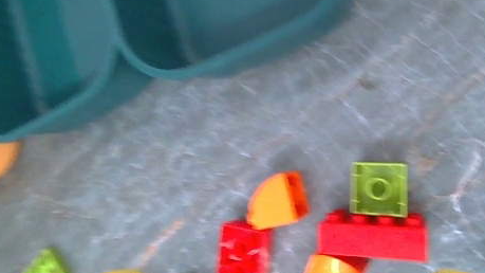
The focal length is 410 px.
Input: Identify the direction, left or right, in which the square green brick at (378, 183) must move to be horizontally centred in the picture.
Output: left
Input: Is the measured width of the square green brick at (378, 183) above 5 cm?
Output: no
